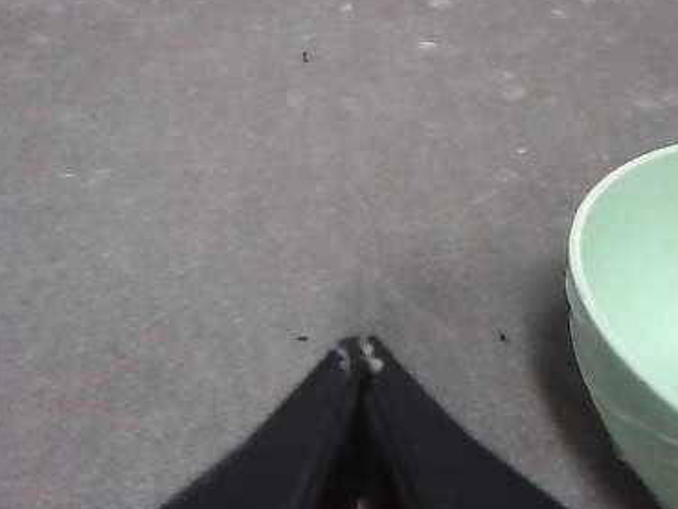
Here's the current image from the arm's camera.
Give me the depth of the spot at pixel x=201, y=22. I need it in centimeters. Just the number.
55.3
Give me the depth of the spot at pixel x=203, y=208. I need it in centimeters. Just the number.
37.6
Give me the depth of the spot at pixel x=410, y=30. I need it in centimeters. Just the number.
53.1
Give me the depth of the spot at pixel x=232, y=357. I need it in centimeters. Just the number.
30.1
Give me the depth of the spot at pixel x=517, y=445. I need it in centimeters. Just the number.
26.7
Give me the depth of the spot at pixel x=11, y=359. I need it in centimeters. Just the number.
30.4
